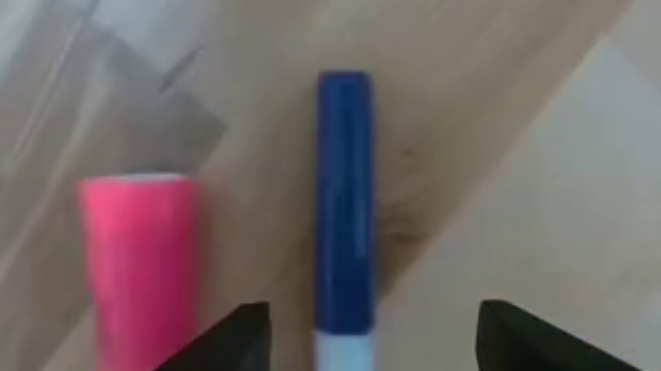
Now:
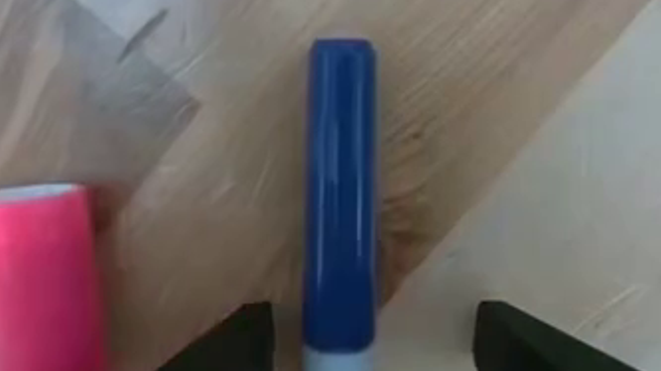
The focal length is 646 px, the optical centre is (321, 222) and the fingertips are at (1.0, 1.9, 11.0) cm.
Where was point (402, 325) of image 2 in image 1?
[402, 312]
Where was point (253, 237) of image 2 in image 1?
[272, 237]
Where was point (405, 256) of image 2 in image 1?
[402, 255]
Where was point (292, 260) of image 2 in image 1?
[305, 258]
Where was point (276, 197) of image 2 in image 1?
[292, 204]
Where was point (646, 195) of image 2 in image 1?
[602, 205]
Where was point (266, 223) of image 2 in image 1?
[283, 226]
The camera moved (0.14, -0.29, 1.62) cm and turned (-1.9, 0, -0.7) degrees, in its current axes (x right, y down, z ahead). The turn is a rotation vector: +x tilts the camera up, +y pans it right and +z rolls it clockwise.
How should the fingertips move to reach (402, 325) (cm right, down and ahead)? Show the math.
In image 1: (402, 312)
Lens distortion: small
Corrected for the turn = (402, 312) rotated by (1.9, 0, 0.7) degrees = (401, 291)
Parallax in y = 291 - 325 = -34 px
Pixels from centre = 291 - 222 = 69 px
Depth = (focal length * move down - pixels from centre * move ahead) / parallax = (646 * (-0.29) - 69 * 1.62) / (-34) = (-187.34 - 111.78) / (-34) = -299.12 / (-34) = 8.8 cm
Right of the camera = (x - centre x) * depth / focal length = (402 - 321) * 8.8 / 646 = 1.1 cm
Down from the camera = (y - centre y) * depth / focal length = (325 - 222) * 8.8 / 646 = 1.4 cm
Offset = (right, down, depth) - fingertips = (1.1, 1.4, 8.8) - (1.0, 1.9, 11.0) = (0.1, -0.5, -2.2) cm
Would the fingertips close on that exact spot? maybe
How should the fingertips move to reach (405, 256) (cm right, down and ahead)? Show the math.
In image 1: (402, 255)
Lens distortion: small
Corrected for the turn = (402, 255) rotated by (1.9, 0, 0.7) degrees = (402, 235)
Parallax in y = 235 - 256 = -21 px
Pixels from centre = 235 - 222 = 13 px
Depth = (focal length * move down - pixels from centre * move ahead) / parallax = (646 * (-0.29) - 13 * 1.62) / (-21) = (-187.34 - 21.06) / (-21) = -208.4 / (-21) = 9.9 cm
Right of the camera = (x - centre x) * depth / focal length = (405 - 321) * 9.9 / 646 = 1.3 cm
Down from the camera = (y - centre y) * depth / focal length = (256 - 222) * 9.9 / 646 = 0.5 cm
Offset = (right, down, depth) - fingertips = (1.3, 0.5, 9.9) - (1.0, 1.9, 11.0) = (0.3, -1.4, -1.1) cm
Would the fingertips close on that exact spot? maybe
